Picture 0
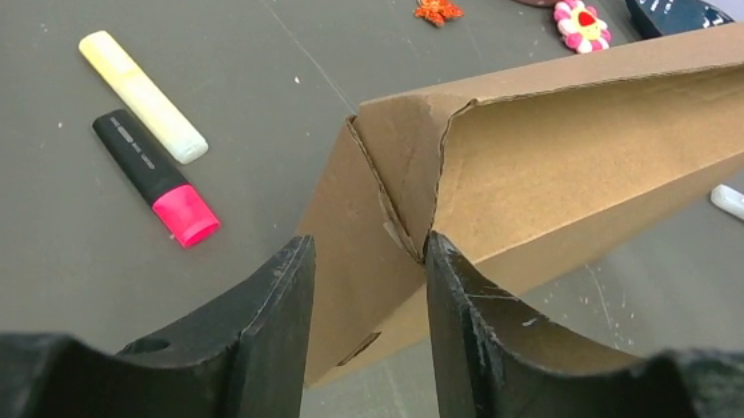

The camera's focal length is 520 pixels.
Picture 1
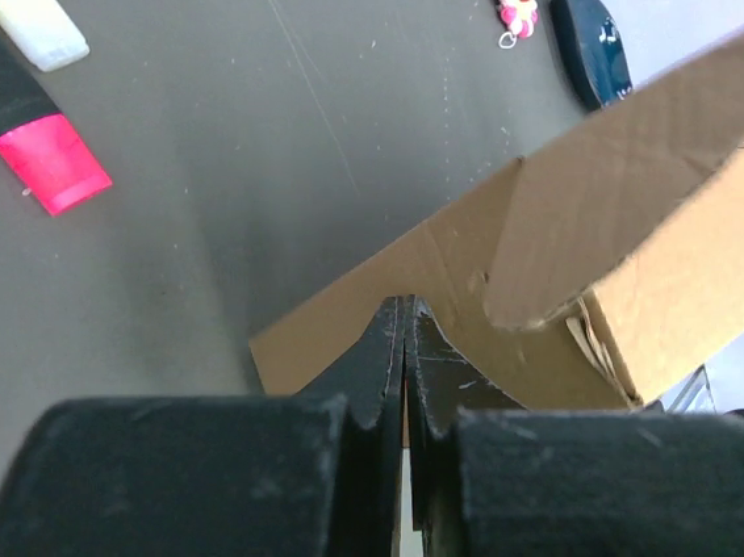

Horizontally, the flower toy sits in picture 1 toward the right.
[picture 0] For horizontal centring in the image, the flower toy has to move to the left.
